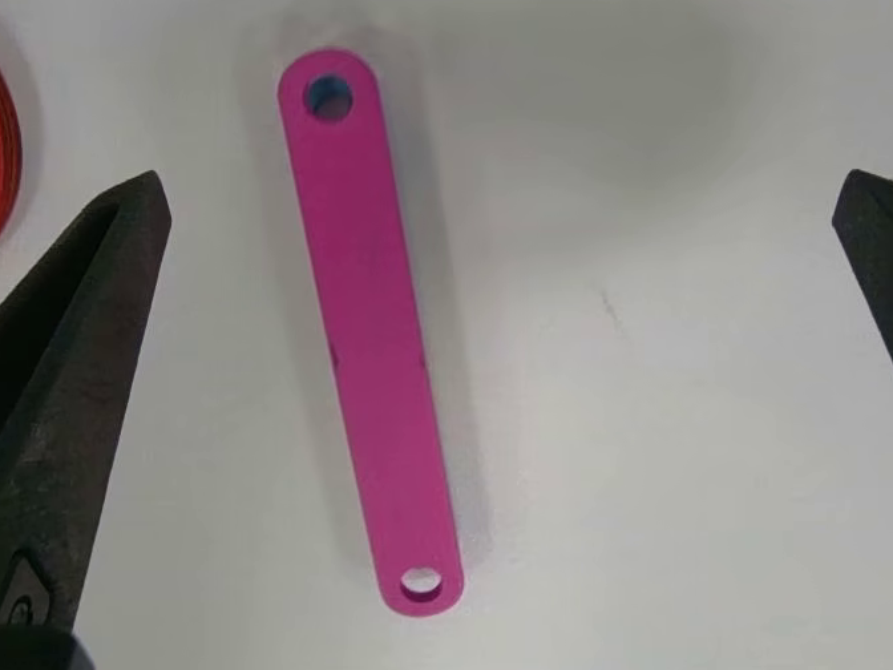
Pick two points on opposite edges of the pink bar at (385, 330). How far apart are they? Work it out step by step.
Physical span ~ 1.9 cm
Edge pixels: (329, 341), (418, 324)
Span in the image = sqrt((418 - 329)**2 + (341 - 324)**2) = 91 px
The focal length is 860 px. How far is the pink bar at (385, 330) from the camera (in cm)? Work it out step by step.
Distance = focal length * physical span / span in the image = 860 * 1.9 / 91 = 18.0 cm
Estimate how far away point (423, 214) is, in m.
0.185
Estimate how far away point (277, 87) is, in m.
0.177
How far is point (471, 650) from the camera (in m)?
0.215
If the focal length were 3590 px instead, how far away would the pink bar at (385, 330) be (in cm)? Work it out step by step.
Distance = focal length * physical span / span in the image = 3590 * 1.9 / 91 = 75.0 cm
